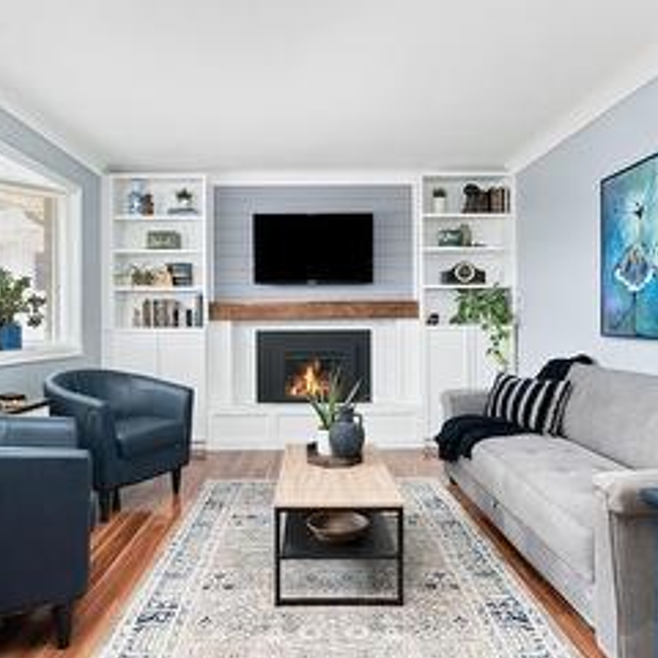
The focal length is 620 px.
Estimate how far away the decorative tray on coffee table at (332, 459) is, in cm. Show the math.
Edges: (305, 451), (362, 462)
Physical size ≈ 29.3 cm
Apparent size = √((362 - 305)² + (462 - 451)²) = 58 px
Distance = focal length × physical size / apparent size = 620 × 29.3 / 58 = 313.2 cm
